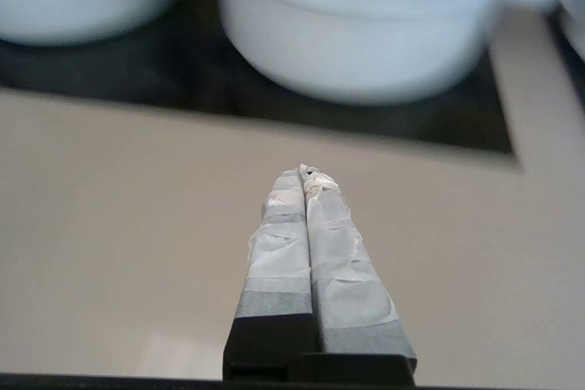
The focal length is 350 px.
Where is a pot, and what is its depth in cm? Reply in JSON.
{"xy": [358, 52], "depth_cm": 33.6}
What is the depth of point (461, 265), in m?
0.278
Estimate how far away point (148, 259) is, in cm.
29.1
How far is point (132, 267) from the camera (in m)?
0.287
